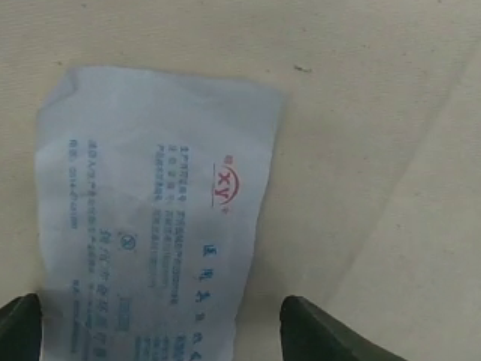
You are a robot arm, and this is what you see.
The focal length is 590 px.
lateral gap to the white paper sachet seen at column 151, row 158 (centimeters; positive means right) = -0.2
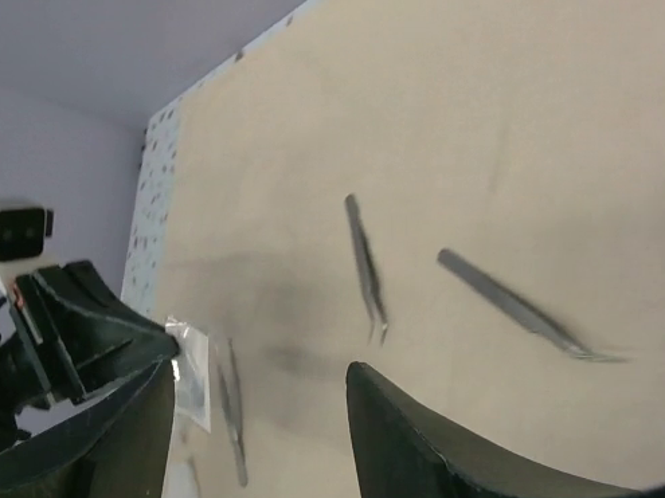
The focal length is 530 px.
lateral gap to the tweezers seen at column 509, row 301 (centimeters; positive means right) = 12.7
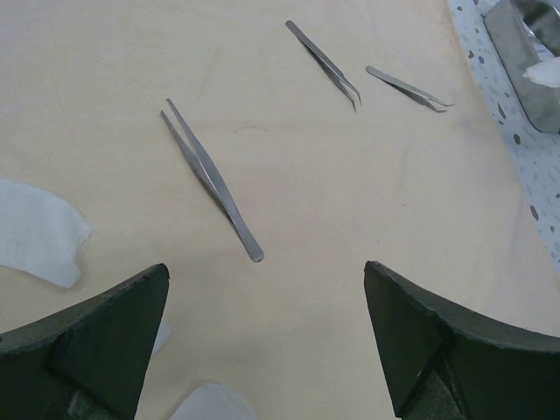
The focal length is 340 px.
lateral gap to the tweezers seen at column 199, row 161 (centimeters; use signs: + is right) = -5.6
